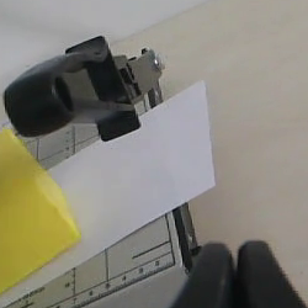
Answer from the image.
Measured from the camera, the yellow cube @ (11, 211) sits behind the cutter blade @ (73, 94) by 13.6 cm.
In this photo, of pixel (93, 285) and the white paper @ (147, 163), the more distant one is the white paper @ (147, 163).
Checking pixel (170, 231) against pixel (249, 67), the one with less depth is pixel (170, 231).
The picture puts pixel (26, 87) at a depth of 19.4 cm.
